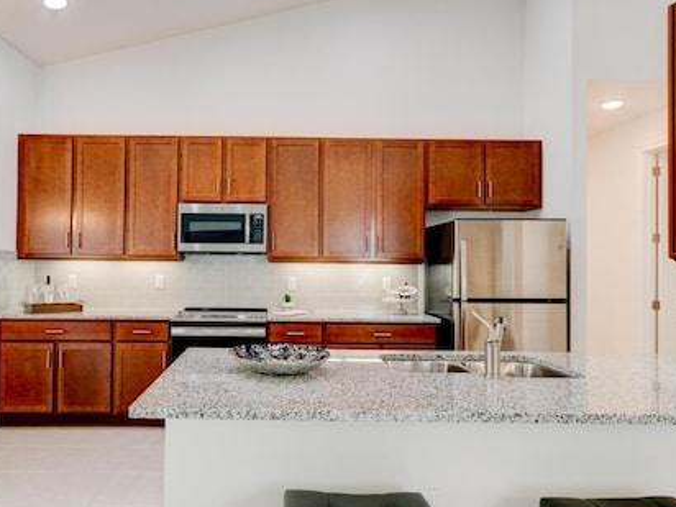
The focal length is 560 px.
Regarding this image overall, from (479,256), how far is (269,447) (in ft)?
8.92

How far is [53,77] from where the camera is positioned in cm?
464

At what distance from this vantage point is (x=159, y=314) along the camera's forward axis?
431cm

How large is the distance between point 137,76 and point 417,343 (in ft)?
10.8

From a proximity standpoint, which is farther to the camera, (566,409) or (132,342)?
(132,342)

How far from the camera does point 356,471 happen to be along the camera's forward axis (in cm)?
179

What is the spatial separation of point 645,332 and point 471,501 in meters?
3.94

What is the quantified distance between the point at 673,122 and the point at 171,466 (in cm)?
233

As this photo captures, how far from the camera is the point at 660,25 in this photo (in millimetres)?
4272

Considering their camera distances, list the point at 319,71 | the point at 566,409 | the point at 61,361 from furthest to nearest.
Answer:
the point at 319,71 > the point at 61,361 > the point at 566,409

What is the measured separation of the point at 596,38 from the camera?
4223 mm

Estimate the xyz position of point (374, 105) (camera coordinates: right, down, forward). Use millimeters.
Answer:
(313, -1312, 5000)

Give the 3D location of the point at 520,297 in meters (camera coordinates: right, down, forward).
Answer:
(1.27, 0.31, 4.11)

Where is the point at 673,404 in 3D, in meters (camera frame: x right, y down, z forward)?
(1.01, 0.46, 1.82)

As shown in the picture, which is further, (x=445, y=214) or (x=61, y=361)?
(x=445, y=214)

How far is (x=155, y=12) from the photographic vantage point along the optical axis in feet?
13.9

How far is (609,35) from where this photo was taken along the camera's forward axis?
423 cm

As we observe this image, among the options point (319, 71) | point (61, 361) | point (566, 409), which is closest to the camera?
point (566, 409)

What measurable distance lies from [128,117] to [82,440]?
8.83ft

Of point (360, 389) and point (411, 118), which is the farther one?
point (411, 118)

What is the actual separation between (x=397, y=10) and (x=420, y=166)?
1.50 metres

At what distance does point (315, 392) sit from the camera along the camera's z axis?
1.79 meters

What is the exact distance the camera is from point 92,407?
4.10m
